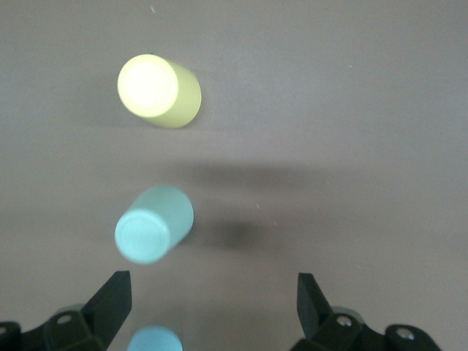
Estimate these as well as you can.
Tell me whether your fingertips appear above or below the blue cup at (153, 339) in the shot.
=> Above.
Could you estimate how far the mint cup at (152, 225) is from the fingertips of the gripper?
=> 13.5cm.
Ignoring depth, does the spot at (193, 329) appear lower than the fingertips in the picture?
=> Yes.
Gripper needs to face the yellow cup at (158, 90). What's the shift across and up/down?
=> Left by 5.9cm and up by 12.7cm.
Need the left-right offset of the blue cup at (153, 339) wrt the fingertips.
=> Left by 9.7cm.
